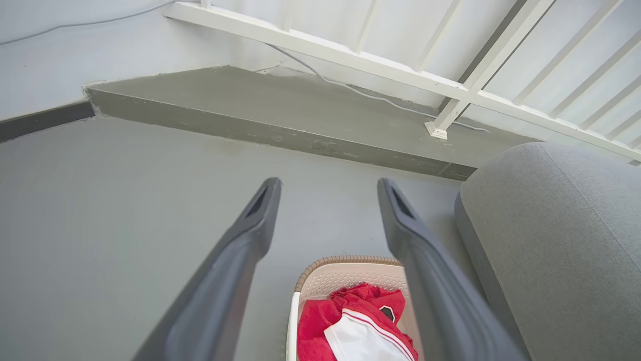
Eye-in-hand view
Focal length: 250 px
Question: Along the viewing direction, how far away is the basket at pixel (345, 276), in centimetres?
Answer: Looking through the camera, the basket at pixel (345, 276) is about 43.0 centimetres away.

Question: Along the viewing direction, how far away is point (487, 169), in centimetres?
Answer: Looking through the camera, point (487, 169) is about 57.4 centimetres away.

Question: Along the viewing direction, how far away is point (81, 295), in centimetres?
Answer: Looking through the camera, point (81, 295) is about 36.3 centimetres away.

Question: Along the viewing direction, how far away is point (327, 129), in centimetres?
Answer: Looking through the camera, point (327, 129) is about 69.9 centimetres away.

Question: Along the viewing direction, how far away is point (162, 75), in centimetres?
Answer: Looking through the camera, point (162, 75) is about 63.5 centimetres away.

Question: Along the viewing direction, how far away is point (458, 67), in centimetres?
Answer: Looking through the camera, point (458, 67) is about 92.9 centimetres away.

